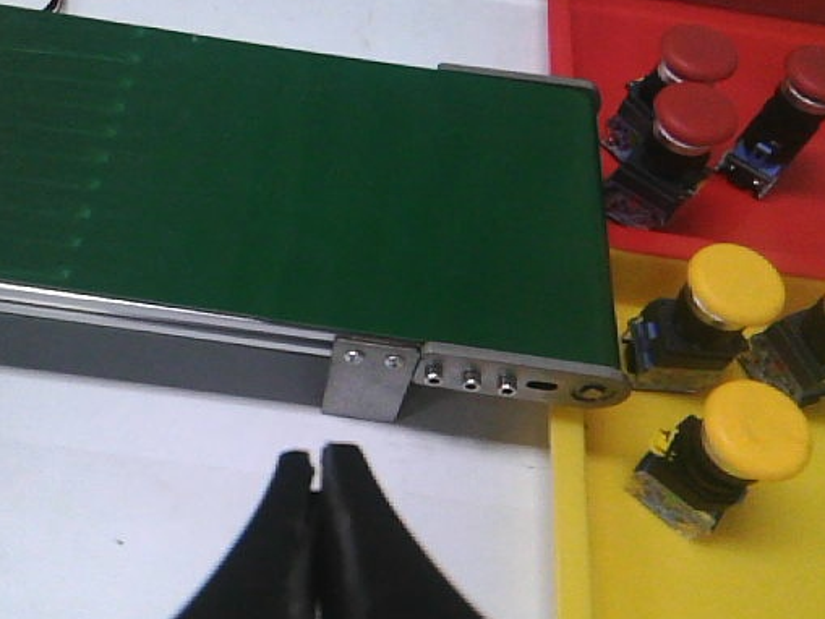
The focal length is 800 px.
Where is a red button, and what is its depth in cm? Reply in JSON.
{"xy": [692, 112], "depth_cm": 36.4}
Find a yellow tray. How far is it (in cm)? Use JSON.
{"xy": [725, 614], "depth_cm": 32.1}
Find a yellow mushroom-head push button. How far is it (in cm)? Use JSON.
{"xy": [751, 436], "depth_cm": 28.1}
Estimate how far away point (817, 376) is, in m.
0.35
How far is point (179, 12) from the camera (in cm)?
48.8
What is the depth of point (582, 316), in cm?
31.0
